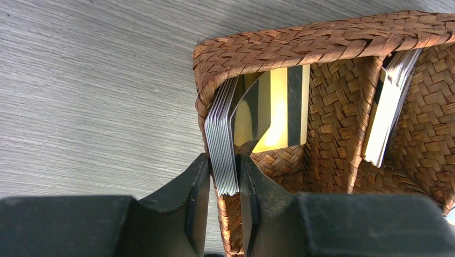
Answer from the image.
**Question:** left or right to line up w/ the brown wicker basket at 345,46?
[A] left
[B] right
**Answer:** B

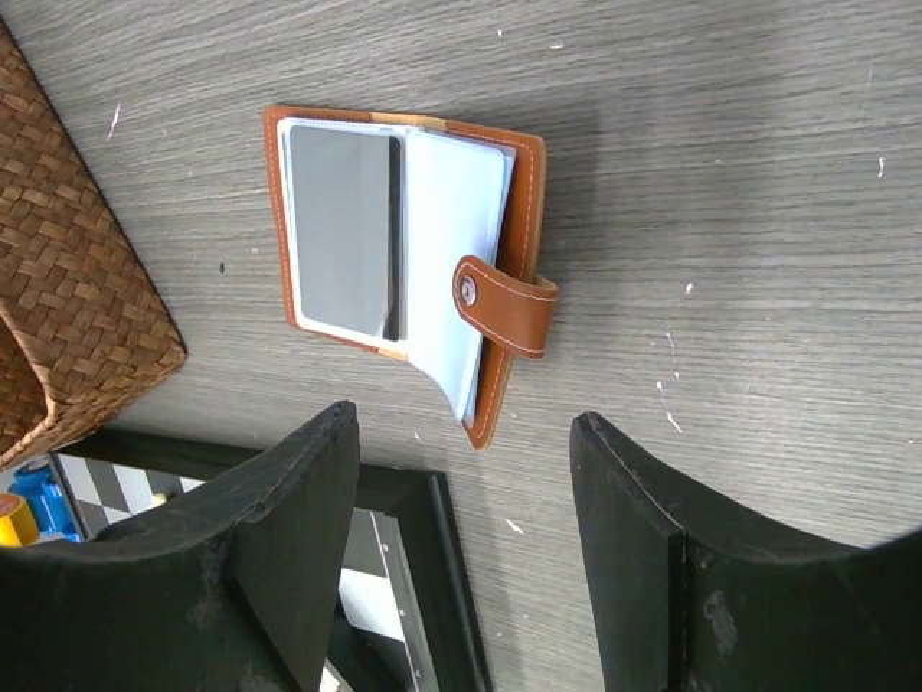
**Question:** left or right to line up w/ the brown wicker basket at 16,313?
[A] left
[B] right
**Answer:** A

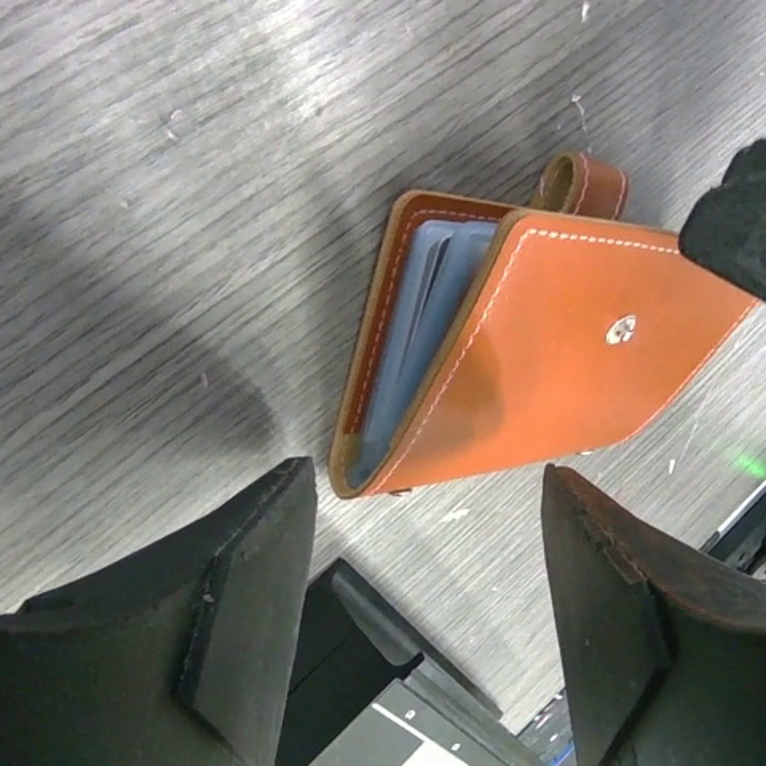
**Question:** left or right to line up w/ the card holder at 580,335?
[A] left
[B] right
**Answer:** B

